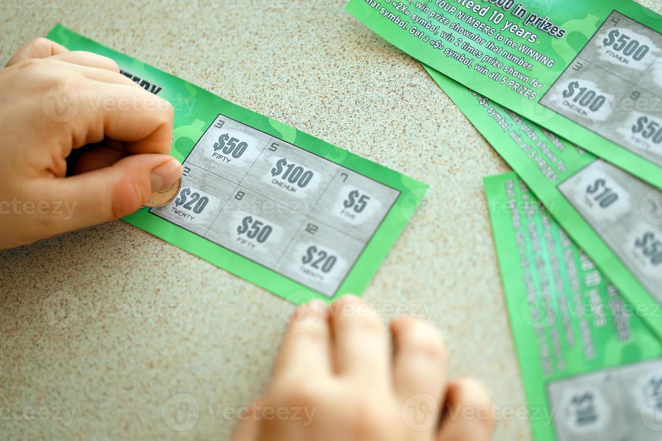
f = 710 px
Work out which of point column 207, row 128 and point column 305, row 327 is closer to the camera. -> point column 305, row 327
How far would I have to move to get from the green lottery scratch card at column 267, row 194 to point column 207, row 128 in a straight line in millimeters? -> ~38 millimeters
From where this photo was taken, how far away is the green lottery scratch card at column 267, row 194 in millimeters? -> ~267 millimeters
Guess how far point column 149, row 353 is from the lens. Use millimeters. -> ~250 millimeters
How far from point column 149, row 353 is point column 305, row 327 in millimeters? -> ~56 millimeters
